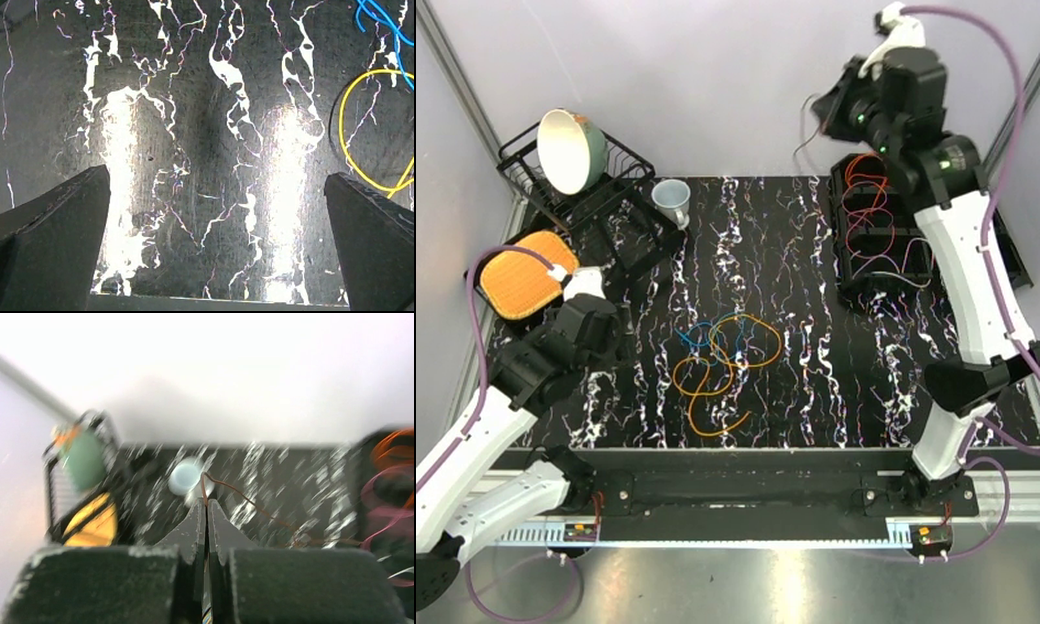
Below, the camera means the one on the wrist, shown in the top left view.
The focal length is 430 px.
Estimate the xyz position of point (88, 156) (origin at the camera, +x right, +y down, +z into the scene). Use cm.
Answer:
(-8.8, 0.0, 32.5)

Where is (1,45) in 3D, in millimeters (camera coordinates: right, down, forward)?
(-150, -80, 315)

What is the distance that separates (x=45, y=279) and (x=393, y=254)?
77mm

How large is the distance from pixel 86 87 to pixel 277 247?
0.188 metres

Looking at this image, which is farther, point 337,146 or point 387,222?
point 337,146

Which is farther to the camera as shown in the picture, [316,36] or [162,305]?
[162,305]

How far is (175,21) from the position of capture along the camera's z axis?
1.026 feet

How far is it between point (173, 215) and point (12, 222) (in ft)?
0.777

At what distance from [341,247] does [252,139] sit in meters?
0.193

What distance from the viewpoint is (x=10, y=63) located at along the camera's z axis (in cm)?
31.6

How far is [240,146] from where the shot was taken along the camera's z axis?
0.324 metres

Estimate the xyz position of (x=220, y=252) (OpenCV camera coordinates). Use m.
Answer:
(0.011, 0.073, 0.333)

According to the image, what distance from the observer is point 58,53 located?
0.315 m

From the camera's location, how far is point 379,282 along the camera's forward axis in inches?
4.10

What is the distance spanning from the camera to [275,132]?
1.058 ft

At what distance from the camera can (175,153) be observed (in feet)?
1.064

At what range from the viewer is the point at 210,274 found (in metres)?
0.335

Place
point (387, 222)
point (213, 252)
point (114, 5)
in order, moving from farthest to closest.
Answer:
1. point (213, 252)
2. point (114, 5)
3. point (387, 222)

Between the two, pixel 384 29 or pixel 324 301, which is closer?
pixel 384 29

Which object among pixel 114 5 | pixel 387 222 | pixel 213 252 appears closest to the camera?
pixel 387 222

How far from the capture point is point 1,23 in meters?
0.313

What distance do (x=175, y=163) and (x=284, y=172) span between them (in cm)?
8.3

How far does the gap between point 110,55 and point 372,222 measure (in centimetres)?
25.3
